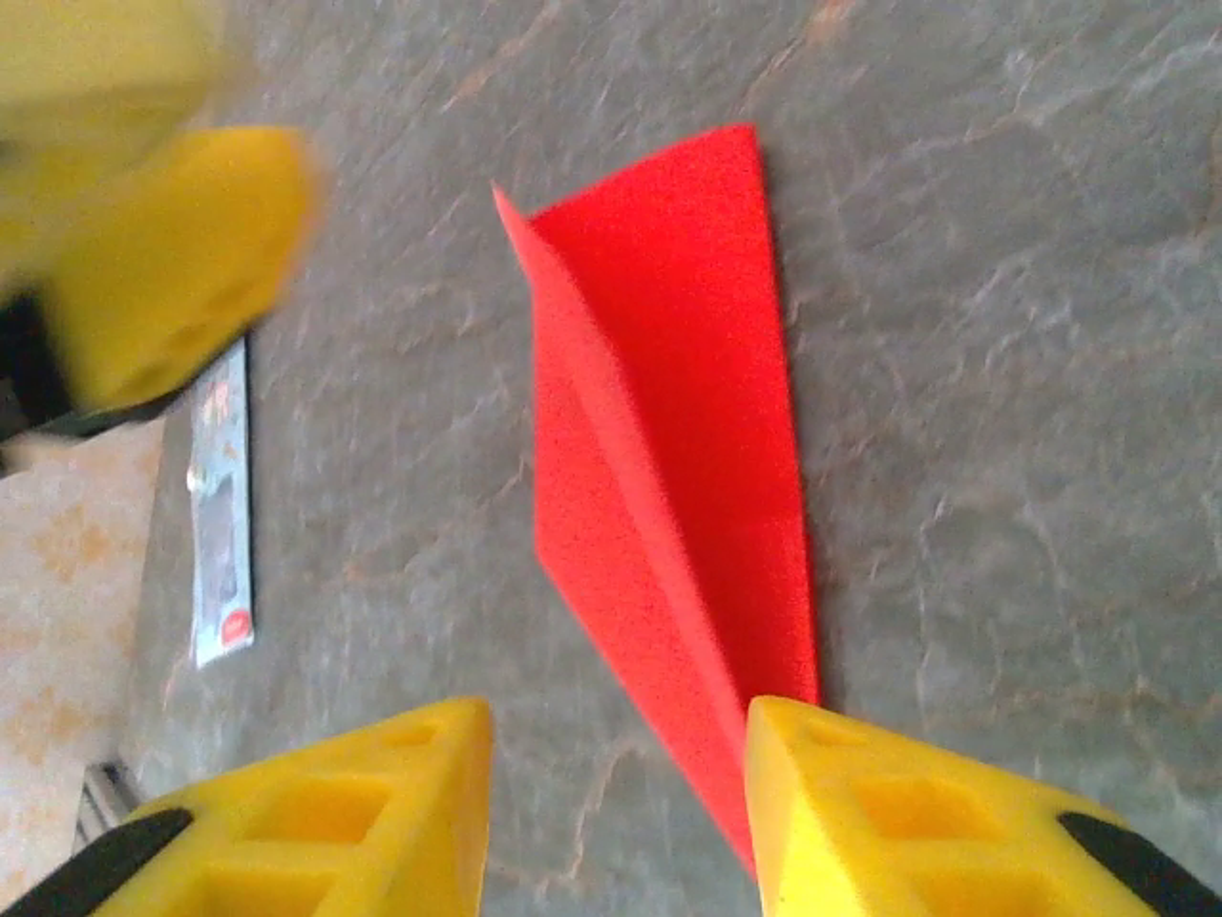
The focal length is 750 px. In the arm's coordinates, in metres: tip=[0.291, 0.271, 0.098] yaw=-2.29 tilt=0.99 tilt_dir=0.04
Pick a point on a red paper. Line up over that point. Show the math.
Red paper: at (669, 486)
Where the gripper would land: (912, 684)
Gap right in the image ≈ -0.058 m
Gap up in the image ≈ 0.046 m
Image right, in the arm's axes = (cos(yaw), sin(yaw)) = (cos(-2.29), sin(-2.29)) = (-0.659, -0.752)
Image up, in the arm's axes = (-sin(yaw), cos(yaw)) = (0.752, -0.659)
Move = gap right × image right + gap up × image up = -0.058 × (-0.659, -0.752) + 0.046 × (0.752, -0.659) = (0.073, 0.013) m
Target = tip + move = (0.291, 0.271) + (0.073, 0.013) = (0.364, 0.284) m
Length of the move = √(0.073² + 0.013²) = 0.074 m
Lined up to begin with (within 0.02 m)? 0.074 ≥ 0.02, so no
